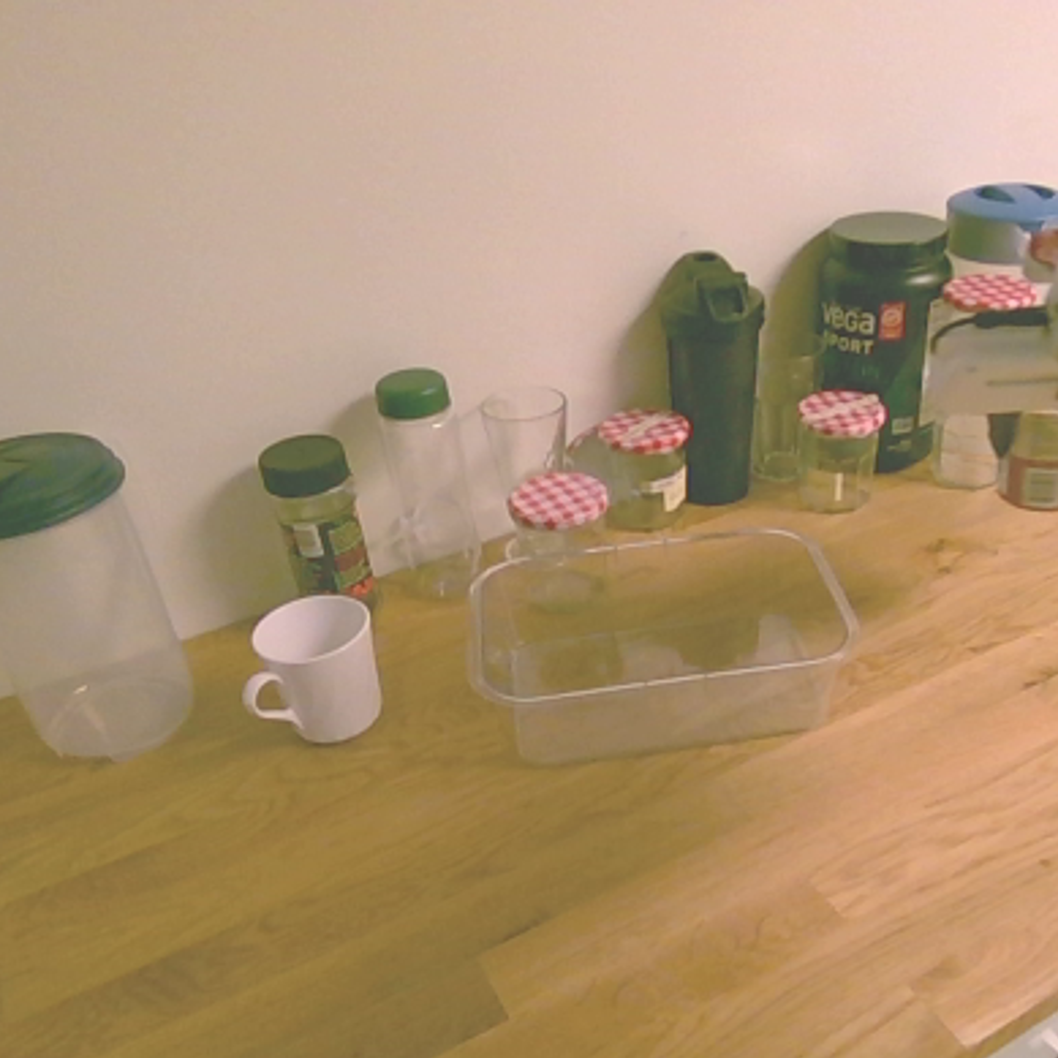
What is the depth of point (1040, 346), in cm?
63.8
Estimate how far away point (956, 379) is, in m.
0.670
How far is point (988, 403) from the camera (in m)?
0.701
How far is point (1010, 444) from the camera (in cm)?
77.9
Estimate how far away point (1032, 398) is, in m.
0.693
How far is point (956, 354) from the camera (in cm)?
66.2
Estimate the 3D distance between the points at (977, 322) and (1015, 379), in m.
0.059
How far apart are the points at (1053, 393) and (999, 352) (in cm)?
6.8
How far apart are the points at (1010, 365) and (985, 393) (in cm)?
3.6
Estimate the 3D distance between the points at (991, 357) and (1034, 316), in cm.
3.3
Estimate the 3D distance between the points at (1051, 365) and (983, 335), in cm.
4.7
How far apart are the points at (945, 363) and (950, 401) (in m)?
0.027
